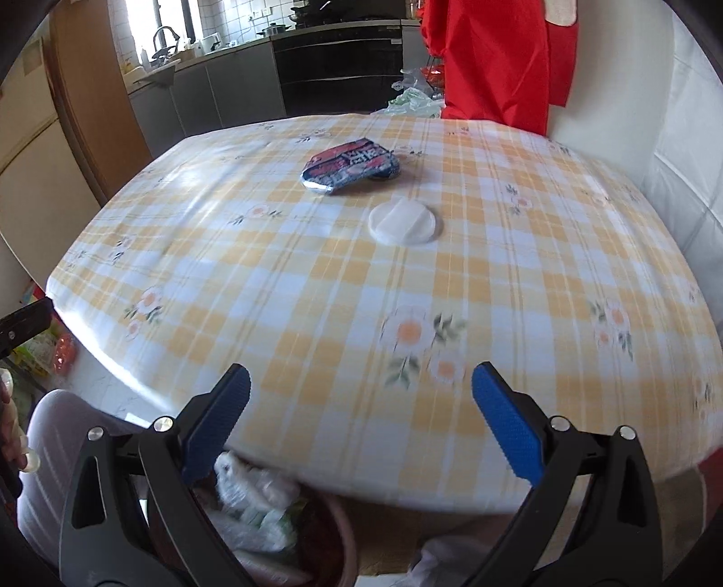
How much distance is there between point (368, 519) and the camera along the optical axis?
0.126 metres

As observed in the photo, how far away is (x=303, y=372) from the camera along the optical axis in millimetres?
184

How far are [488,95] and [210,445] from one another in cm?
61.1

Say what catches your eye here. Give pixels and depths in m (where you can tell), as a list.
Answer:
- crumpled red snack wrapper [350, 170]: 0.301 m
- red apron [493, 59]
- brown trash bin [335, 538]
- white round lid [403, 222]: 0.261 m
- plaid tablecloth [497, 280]: 0.219 m

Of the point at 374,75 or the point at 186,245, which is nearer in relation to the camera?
the point at 186,245

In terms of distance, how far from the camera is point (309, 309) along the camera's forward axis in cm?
21.5

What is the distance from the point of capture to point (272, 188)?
33.7 centimetres

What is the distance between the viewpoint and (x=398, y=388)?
17.3 cm

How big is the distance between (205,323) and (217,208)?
18.2 cm

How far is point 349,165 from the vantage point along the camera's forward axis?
310 millimetres

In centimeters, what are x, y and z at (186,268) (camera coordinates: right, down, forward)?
(-18.9, -2.3, 25.7)

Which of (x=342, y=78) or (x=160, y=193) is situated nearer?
(x=160, y=193)

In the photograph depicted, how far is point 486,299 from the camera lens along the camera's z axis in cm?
20.8

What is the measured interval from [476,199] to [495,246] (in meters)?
0.078

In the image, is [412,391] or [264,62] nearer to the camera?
[412,391]

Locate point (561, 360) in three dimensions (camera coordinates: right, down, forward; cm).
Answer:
(15.2, 5.4, 16.9)

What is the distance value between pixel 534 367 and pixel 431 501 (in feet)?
0.385

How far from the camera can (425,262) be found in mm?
237
